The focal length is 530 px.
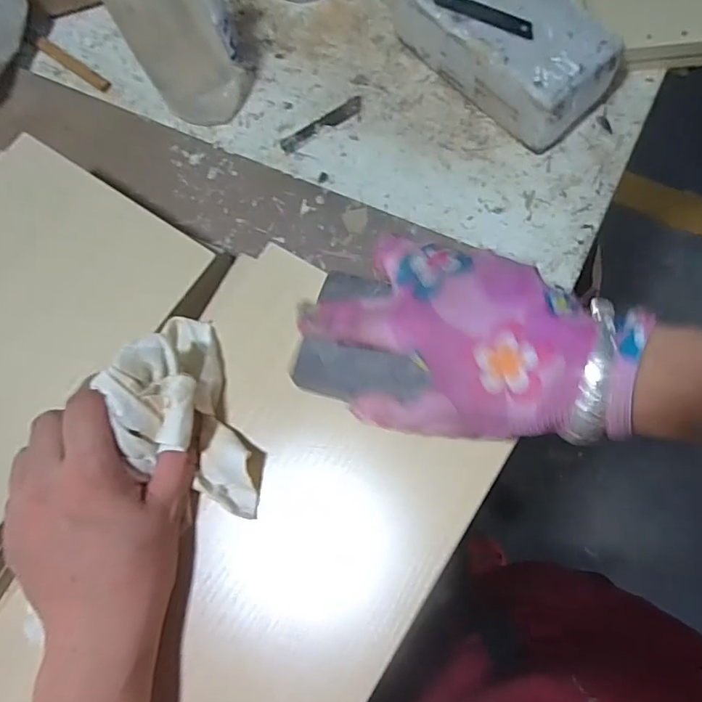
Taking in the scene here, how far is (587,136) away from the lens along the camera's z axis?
1.616 feet

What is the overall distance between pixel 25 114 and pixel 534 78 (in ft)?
1.593

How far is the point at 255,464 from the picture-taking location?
0.301 metres

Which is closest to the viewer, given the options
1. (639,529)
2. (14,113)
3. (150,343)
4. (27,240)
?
(150,343)

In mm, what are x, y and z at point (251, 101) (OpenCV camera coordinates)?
(-95, -249, 567)

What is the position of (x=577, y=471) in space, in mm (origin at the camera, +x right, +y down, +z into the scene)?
(539, 286, 1168)

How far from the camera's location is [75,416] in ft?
0.921

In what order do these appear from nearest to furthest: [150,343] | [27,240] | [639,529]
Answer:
[150,343] → [27,240] → [639,529]

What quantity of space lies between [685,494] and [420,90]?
1.193 metres

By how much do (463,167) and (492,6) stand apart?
0.134 m

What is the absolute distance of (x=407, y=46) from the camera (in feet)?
1.801

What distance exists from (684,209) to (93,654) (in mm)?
1644

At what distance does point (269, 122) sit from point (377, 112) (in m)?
0.108

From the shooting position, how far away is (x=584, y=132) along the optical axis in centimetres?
49.4

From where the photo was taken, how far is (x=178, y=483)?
0.953 ft

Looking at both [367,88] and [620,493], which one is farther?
[620,493]

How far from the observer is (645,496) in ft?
3.785

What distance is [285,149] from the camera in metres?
0.540

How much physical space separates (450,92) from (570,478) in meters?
0.944

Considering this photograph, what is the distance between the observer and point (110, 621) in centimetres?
25.5

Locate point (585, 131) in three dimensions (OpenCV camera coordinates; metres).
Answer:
(0.228, -0.210, 0.495)

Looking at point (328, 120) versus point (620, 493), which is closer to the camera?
point (328, 120)

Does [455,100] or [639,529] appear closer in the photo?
[455,100]
